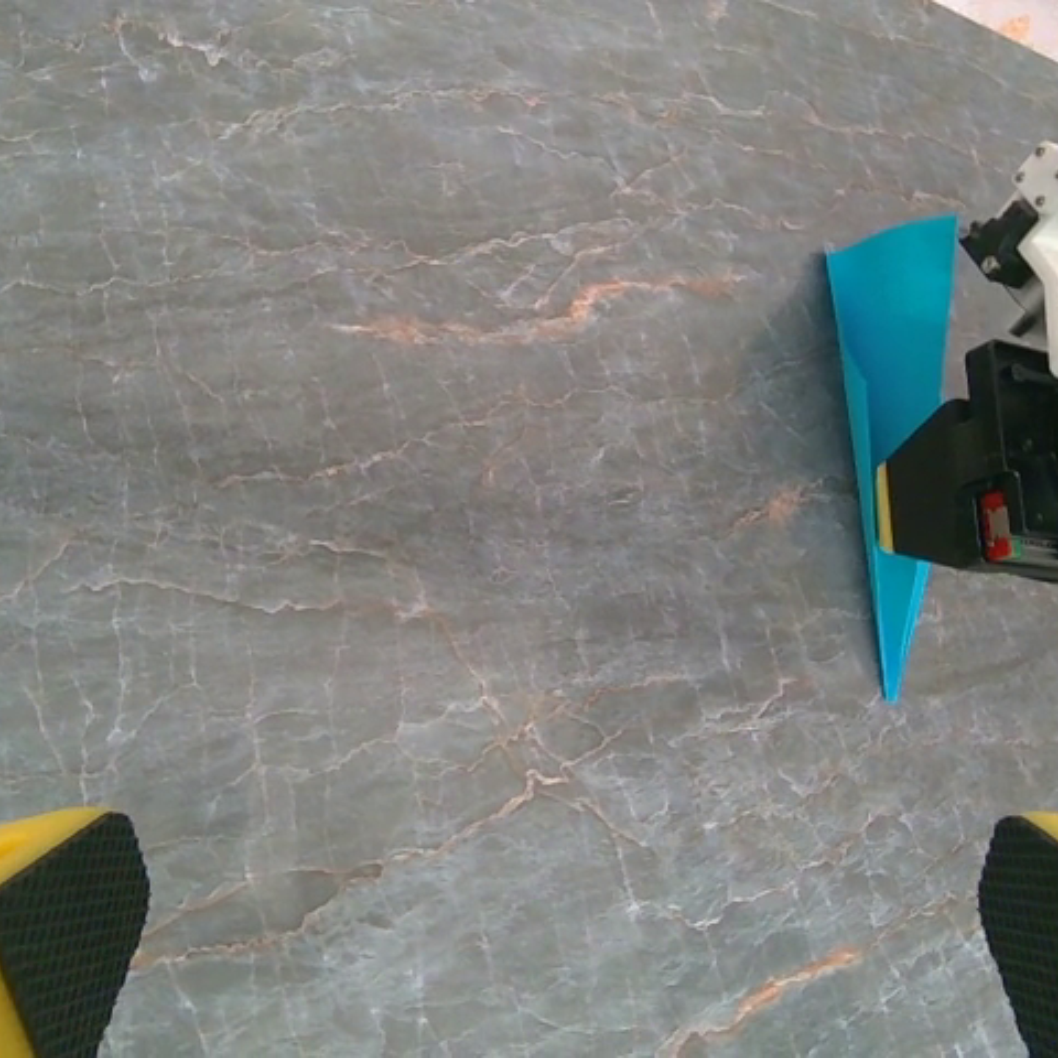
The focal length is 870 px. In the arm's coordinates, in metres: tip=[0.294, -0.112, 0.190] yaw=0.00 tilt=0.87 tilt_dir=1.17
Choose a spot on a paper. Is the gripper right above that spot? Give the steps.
Paper: at (893, 285)
Spot straight below the gripper: (314, 839)
Gap right in the image ≈ 0.215 m
Gap up in the image ≈ 0.216 m
Image right, in the arm's axes = (cos(yaw), sin(yaw)) = (cos(0.00), sin(0.00)) = (1.000, 0.000)
Image up, in the arm's axes = (-sin(yaw), cos(yaw)) = (0.000, 1.000)
Move = gap right × image right + gap up × image up = 0.215 × (1.000, 0.000) + 0.216 × (0.000, 1.000) = (0.215, 0.216) m
Target = tip + move = (0.294, -0.112) + (0.215, 0.216) = (0.509, 0.104) m
Distance to move = √(0.215² + 0.216²) = 0.305 m
Lined up (within 0.02 m)? 0.305 ≥ 0.02, so no
